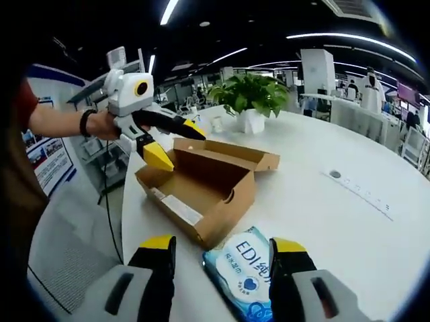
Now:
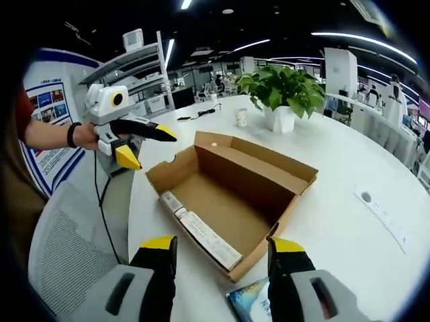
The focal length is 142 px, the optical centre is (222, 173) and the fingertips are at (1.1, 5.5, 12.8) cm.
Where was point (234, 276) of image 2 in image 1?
[201, 234]
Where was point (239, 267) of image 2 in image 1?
[203, 223]
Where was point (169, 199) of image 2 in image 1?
[156, 192]
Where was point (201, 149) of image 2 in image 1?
[179, 151]
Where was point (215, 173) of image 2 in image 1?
[193, 172]
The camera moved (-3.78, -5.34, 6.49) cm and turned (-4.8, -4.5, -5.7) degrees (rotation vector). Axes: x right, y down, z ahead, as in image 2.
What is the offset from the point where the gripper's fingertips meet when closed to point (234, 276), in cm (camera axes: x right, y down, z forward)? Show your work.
Same point in image 1: (201, 234)
Lens distortion: too large to triangulate
Depth by eye ≈ 13.7 cm
Right of the camera ≈ 1.5 cm
Down from the camera ≈ 12.4 cm
Offset = (right, down, depth) − fingertips = (1.5, 12.4, 13.7) − (1.1, 5.5, 12.8) = (0.4, 6.9, 0.9) cm
Is that point where the fingertips would close? no
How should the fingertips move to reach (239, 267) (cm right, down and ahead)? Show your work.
Same point in image 1: (203, 223)
Lens distortion: too large to triangulate
Depth by eye ≈ 13.5 cm
Right of the camera ≈ 2.0 cm
Down from the camera ≈ 10.9 cm
Offset = (right, down, depth) − fingertips = (2.0, 10.9, 13.5) − (1.1, 5.5, 12.8) = (0.9, 5.4, 0.7) cm
Is that point where the fingertips would close? no
